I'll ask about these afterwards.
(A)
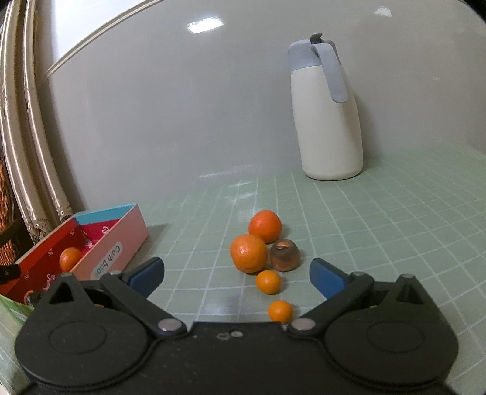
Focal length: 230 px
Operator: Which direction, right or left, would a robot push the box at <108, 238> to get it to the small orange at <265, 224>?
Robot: right
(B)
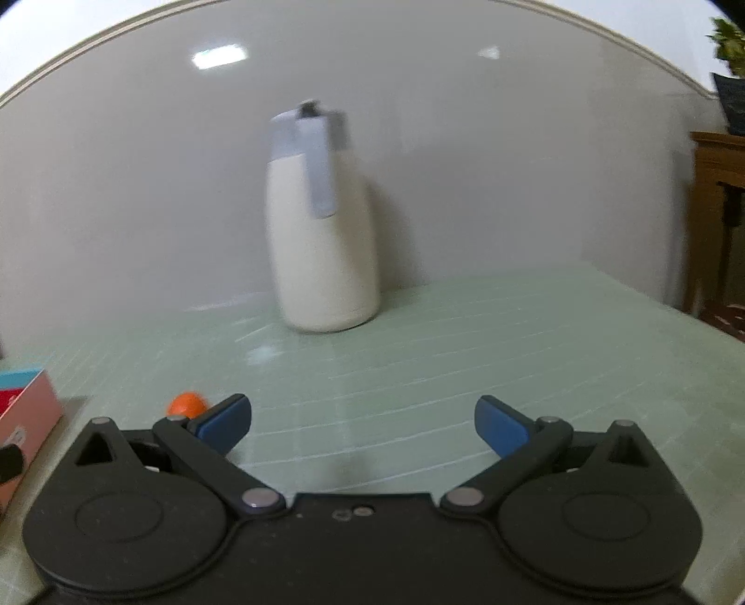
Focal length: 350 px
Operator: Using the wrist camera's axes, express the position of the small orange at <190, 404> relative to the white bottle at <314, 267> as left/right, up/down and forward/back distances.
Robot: left: 7.9 cm, down: 12.0 cm, back: 13.9 cm
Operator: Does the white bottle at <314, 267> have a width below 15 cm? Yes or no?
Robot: yes
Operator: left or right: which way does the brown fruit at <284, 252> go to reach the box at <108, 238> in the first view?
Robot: left
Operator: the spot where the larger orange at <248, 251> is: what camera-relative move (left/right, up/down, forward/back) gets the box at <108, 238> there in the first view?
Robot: right: 17.0 cm, down: 0.1 cm, back: 4.8 cm
